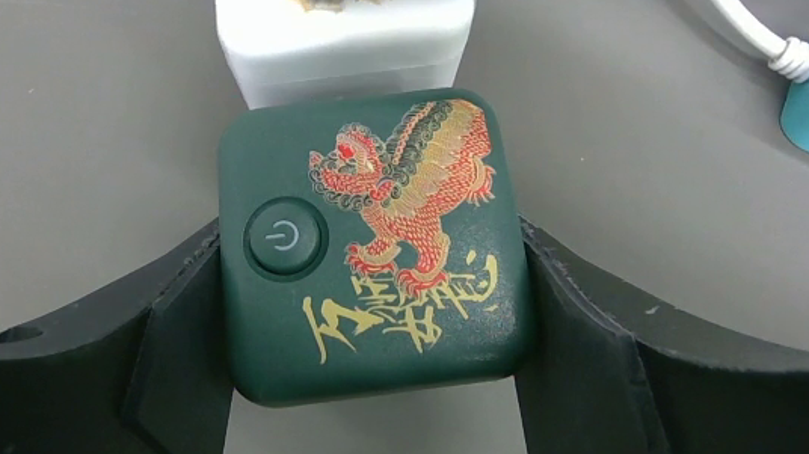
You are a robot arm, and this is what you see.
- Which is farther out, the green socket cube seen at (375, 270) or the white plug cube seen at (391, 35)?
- The white plug cube
